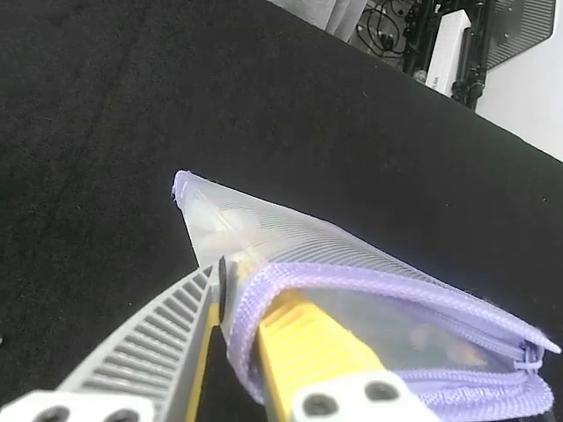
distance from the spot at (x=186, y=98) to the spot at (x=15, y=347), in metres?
approx 0.218 metres
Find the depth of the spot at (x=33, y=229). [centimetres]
Looks like 28.2 centimetres.
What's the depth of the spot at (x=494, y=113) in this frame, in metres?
I'd estimate 1.105 metres.
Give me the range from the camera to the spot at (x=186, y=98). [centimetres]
That's 32.9 centimetres.
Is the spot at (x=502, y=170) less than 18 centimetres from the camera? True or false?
False
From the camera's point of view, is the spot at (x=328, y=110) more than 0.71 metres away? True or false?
False
